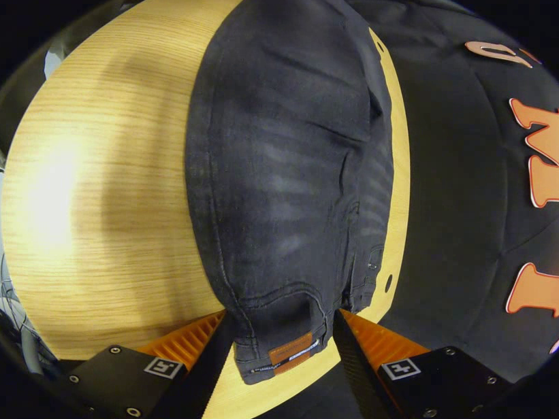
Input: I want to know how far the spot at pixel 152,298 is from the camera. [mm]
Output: 90mm
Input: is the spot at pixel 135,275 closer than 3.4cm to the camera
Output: no
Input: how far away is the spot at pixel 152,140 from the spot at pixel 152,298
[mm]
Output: 91mm
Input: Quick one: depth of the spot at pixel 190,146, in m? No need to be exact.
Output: 0.10m
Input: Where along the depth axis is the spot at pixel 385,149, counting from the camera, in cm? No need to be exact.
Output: 28cm
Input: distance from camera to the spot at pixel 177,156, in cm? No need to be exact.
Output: 10cm
